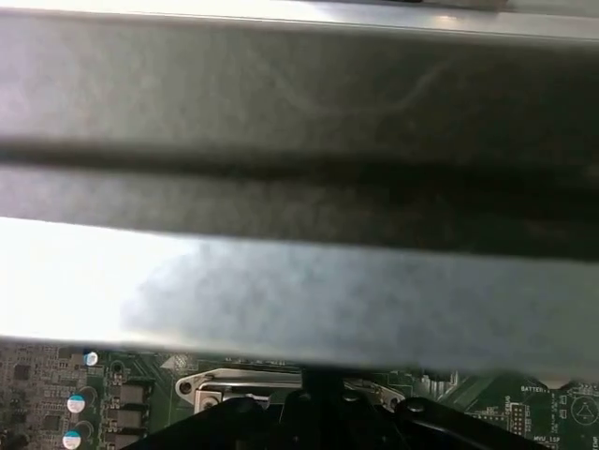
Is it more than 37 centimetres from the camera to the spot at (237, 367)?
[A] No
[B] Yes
[A] No
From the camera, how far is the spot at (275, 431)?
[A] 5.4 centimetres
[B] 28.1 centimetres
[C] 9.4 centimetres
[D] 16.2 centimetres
[C] 9.4 centimetres
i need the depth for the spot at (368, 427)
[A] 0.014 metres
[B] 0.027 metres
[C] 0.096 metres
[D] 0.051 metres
[C] 0.096 metres
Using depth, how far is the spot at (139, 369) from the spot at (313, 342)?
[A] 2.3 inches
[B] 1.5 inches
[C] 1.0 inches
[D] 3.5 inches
[D] 3.5 inches
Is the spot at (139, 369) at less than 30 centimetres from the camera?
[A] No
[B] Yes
[B] Yes
